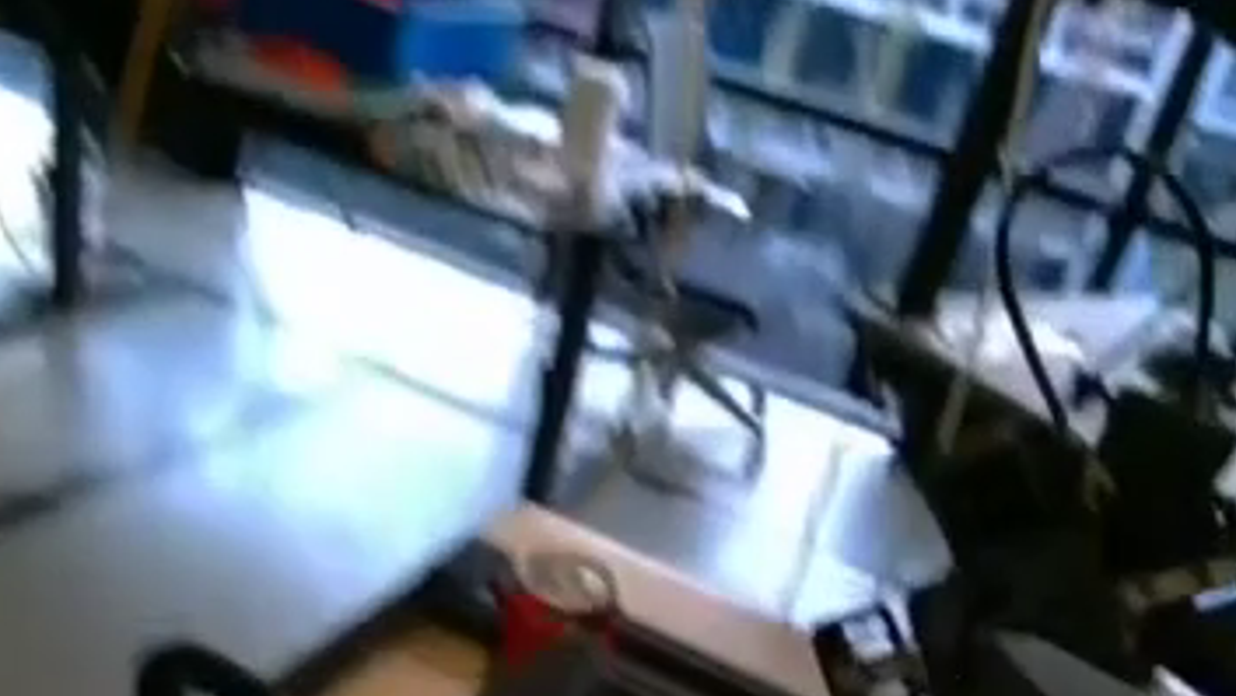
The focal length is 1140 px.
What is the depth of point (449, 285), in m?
3.69
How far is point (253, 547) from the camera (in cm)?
221.2
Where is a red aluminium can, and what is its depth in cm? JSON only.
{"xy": [554, 596], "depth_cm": 58.7}
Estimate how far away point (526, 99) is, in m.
2.87
